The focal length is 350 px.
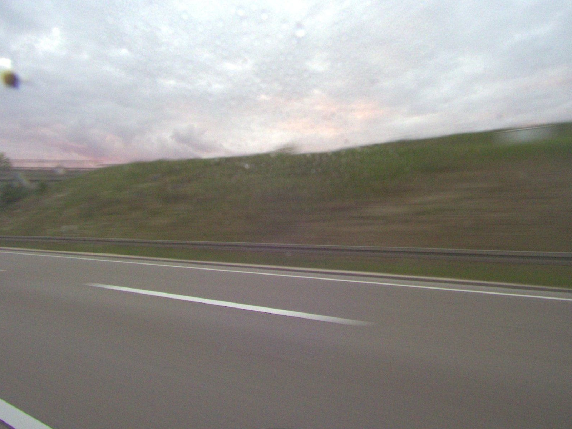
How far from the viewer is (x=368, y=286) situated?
27.2ft

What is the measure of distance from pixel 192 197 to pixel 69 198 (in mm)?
15204

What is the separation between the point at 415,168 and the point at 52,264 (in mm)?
16311

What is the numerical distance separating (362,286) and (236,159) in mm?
20965

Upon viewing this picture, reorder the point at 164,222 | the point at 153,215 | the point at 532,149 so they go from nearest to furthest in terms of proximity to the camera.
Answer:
the point at 532,149, the point at 164,222, the point at 153,215

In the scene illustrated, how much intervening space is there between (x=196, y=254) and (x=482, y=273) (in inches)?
448

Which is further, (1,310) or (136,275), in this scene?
(136,275)

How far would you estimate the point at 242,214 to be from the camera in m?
19.3

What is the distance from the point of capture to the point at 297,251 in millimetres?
12236

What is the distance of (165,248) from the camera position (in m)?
18.6

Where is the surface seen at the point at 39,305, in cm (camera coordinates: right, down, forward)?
(-447, 159, 620)

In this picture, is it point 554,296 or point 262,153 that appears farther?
point 262,153

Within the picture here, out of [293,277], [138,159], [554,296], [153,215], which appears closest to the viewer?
[554,296]

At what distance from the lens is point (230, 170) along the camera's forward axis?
25.0 m

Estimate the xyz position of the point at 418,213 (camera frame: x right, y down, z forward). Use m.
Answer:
(5.46, -0.04, 14.66)

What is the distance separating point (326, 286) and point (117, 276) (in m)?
5.87

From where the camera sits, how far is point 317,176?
20328mm

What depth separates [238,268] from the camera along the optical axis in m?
11.6

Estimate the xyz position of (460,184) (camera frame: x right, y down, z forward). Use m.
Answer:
(7.68, -1.27, 15.72)

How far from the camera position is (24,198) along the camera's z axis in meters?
37.4

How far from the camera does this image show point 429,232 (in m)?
13.4

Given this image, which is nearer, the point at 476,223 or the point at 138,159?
the point at 476,223

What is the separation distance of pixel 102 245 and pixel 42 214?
15632mm
